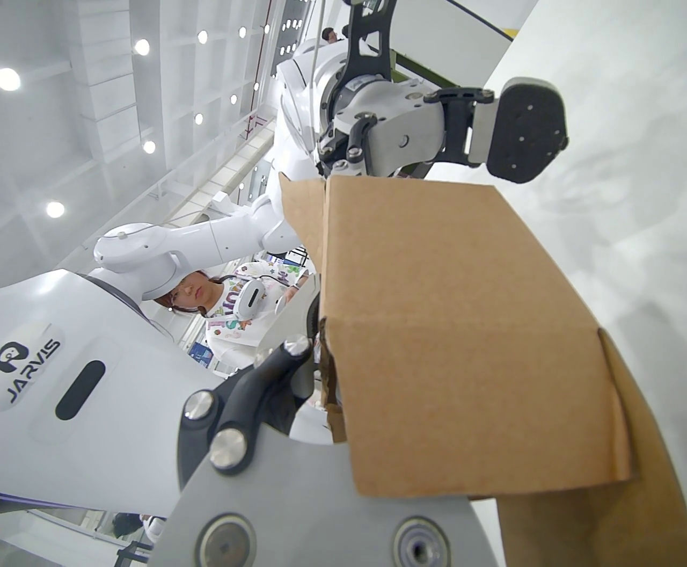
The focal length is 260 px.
- distance from camera to the carton located at (457, 349)? Answer in a sentence.
- Judging by eye, the carton located at (457, 349) is 65 millimeters from the camera.
- What's the depth of the surface at (466, 276) in this frame? Answer in a sentence.
- Along the camera's viewing axis, the surface at (466, 276) is 80 millimeters out.
- How far apart, point to point, are the carton located at (457, 349) and the surface at (466, 276)? Answer in a sentence.
- A string stretched from the carton located at (457, 349) to the surface at (466, 276) would measure 26 millimeters.
- Quick one: depth of the surface at (377, 285)? Answer in a sentence.
- Looking through the camera, the surface at (377, 285) is about 76 millimeters away.
- how about the surface at (500, 139), is it farther than 70 millimeters from the camera
- yes
- What's the distance from my viewpoint to the surface at (220, 42)? Answer in a sentence.
- From the lens, the surface at (220, 42) is about 4519 millimeters away.
- closest to cam between the surface at (520, 270) and the surface at (611, 281)? Answer in a sentence.
- The surface at (520, 270) and the surface at (611, 281) differ in depth, and the closer of them is the surface at (520, 270).
